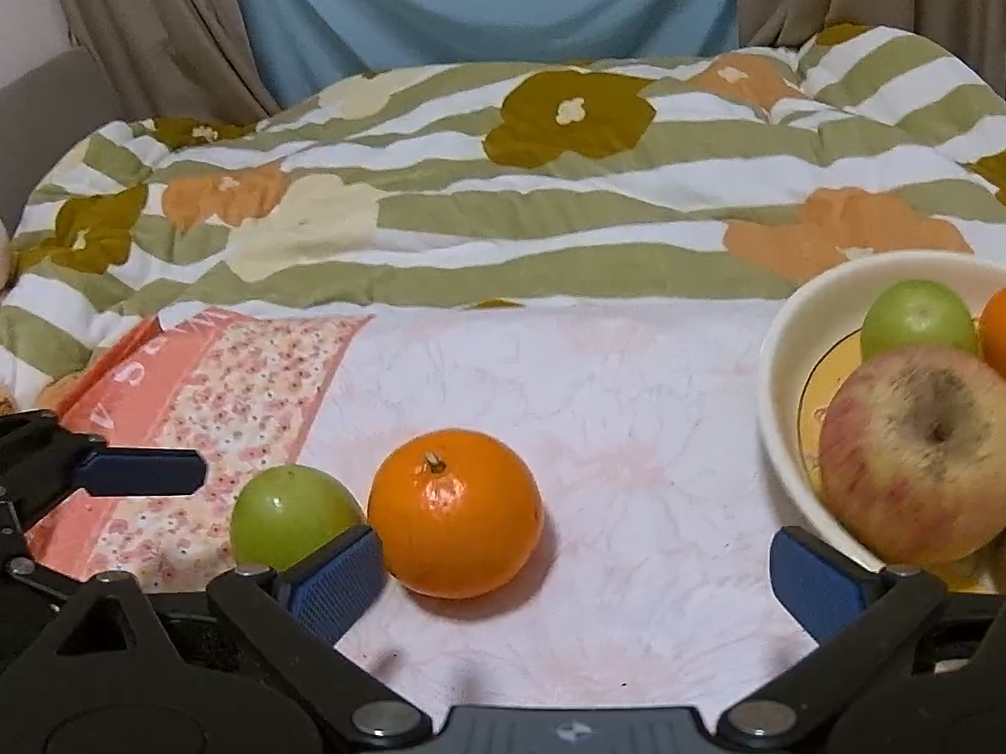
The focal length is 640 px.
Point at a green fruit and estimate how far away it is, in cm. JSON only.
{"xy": [287, 509], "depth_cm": 20.1}
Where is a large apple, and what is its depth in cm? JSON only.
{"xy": [927, 436], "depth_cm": 16.6}
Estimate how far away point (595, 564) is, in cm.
22.5
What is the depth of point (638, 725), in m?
0.056
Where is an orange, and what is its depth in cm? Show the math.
Location: (455, 505)
Endpoints: (425, 435), (487, 592)
Span in pixels = sqrt((487 - 425)^2 + (592 - 435)^2) = 169 px
Physical span: about 5.7 cm
Depth = focal length * physical span / span in pixels = 640 * 5.7 / 169 = 21.6 cm
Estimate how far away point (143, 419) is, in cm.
31.5
